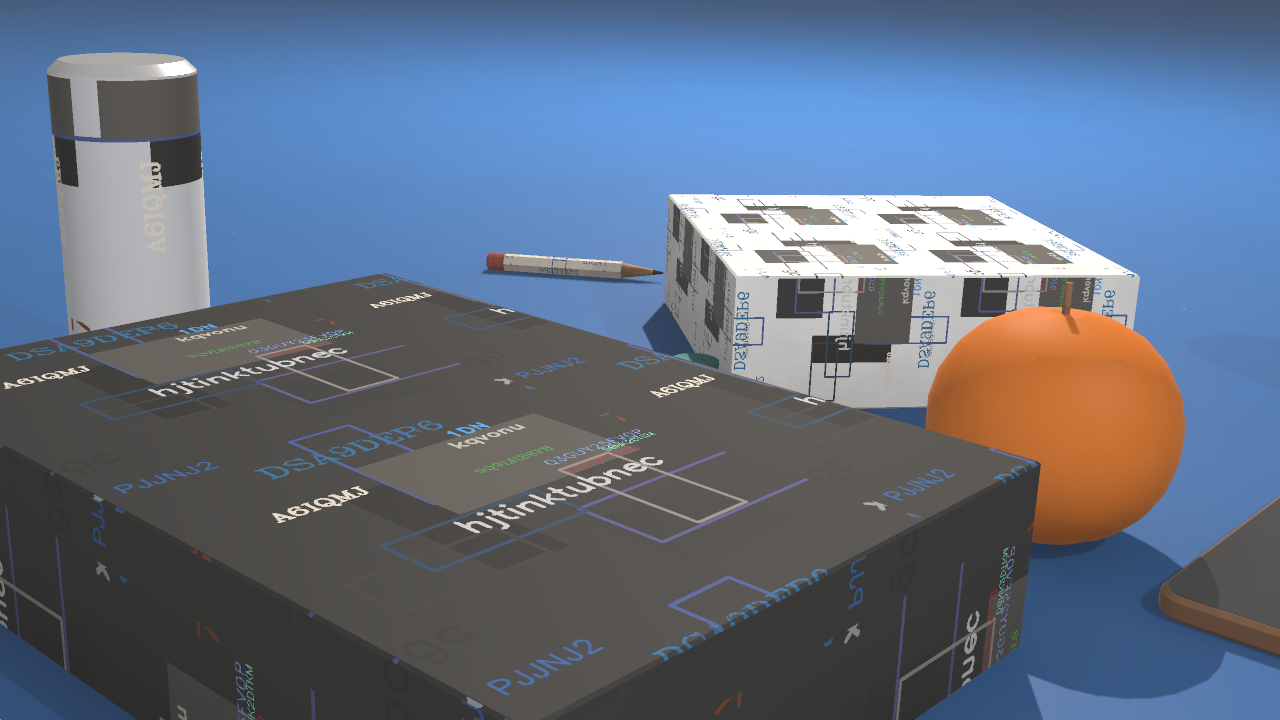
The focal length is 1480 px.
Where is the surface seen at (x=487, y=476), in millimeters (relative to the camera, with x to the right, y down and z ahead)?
(-38, 29, 374)

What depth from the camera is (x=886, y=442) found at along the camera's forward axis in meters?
0.407

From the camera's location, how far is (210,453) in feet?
1.257

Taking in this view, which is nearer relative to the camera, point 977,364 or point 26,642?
point 26,642

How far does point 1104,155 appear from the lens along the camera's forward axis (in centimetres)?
127.8

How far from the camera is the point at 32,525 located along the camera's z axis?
381 millimetres

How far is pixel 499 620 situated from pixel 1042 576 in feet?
0.729

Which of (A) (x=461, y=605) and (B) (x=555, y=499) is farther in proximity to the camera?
(B) (x=555, y=499)

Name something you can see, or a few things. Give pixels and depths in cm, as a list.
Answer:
- pencil (565, 266): 80.4 cm
- can (128, 187): 54.0 cm

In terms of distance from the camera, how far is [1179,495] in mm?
528

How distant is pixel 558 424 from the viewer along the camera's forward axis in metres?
0.413

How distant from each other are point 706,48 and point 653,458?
5.858 ft

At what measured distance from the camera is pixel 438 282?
786 mm

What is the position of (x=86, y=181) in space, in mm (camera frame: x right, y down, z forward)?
(-202, -65, 540)

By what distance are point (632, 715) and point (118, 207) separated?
34.3 cm

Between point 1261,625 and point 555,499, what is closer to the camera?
point 555,499

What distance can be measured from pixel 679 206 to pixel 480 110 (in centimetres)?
74.7

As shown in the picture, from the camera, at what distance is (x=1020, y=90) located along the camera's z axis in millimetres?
1731
